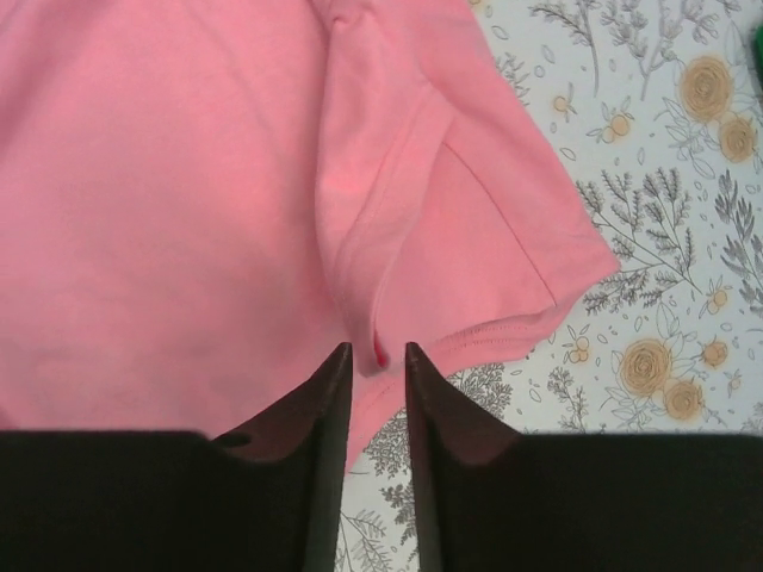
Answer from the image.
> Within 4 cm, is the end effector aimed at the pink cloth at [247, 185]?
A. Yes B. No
B
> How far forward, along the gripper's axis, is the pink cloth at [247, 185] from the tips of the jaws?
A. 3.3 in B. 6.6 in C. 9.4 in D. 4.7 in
D
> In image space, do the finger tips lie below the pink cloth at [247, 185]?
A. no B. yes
B
